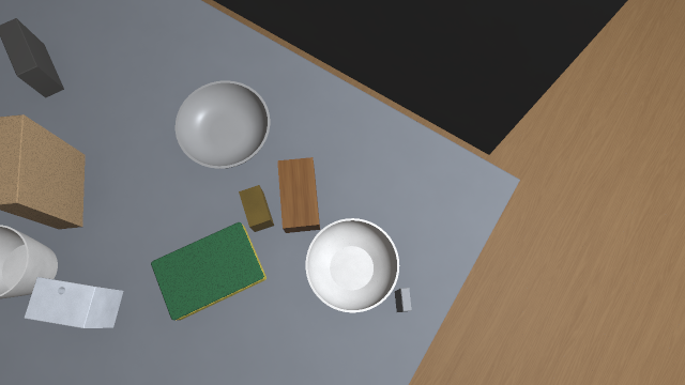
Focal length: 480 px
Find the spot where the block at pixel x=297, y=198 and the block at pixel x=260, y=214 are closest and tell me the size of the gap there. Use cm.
1.3
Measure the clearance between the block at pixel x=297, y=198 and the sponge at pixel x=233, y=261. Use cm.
4.1
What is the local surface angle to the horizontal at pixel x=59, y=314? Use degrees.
0
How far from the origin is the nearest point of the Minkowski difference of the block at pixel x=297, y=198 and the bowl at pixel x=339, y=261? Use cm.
0.8
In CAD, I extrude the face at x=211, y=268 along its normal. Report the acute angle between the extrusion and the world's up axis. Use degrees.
0
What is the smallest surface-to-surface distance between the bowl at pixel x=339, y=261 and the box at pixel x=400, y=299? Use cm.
0.5
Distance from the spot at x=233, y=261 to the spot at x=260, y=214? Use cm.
6.1
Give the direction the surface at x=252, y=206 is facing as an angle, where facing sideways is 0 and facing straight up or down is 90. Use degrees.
90
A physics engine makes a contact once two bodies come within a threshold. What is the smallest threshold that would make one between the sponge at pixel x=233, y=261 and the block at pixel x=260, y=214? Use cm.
0.8
